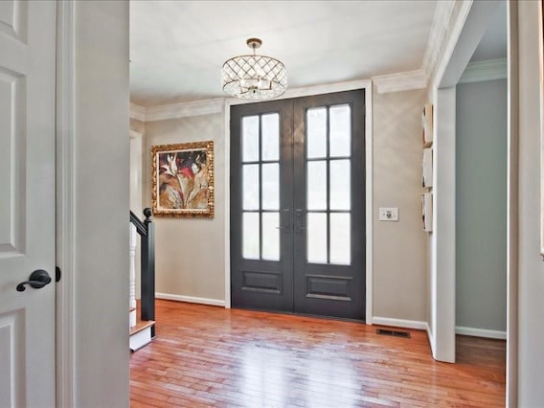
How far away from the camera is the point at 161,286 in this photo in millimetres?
4086

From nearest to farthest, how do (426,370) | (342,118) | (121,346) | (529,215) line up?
(529,215)
(121,346)
(426,370)
(342,118)

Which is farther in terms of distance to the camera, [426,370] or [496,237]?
[496,237]

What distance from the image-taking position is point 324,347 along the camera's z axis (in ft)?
8.82

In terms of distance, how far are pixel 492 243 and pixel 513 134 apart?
2.13m

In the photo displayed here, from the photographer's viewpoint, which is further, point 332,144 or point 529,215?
point 332,144

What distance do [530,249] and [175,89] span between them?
3334mm

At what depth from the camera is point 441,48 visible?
2.28m

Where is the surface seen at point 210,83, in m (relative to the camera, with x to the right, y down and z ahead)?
(-0.62, -1.20, 3.32)

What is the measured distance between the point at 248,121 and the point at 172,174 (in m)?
1.13

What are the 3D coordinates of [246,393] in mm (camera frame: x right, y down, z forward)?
(-156, 1153, 2032)

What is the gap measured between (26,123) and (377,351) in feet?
8.68

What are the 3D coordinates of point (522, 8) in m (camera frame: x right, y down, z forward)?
(0.77, -0.60, 1.04)

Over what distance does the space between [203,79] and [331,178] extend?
158 cm

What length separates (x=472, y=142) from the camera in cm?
287

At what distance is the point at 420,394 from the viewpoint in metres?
2.02

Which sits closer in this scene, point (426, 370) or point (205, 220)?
point (426, 370)

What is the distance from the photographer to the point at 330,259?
3383 mm

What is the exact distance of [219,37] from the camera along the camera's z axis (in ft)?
7.85

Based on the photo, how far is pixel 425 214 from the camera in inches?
106

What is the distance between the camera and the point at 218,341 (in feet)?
9.23

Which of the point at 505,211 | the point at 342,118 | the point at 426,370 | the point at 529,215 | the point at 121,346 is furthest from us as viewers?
the point at 342,118

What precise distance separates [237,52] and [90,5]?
1.43 m
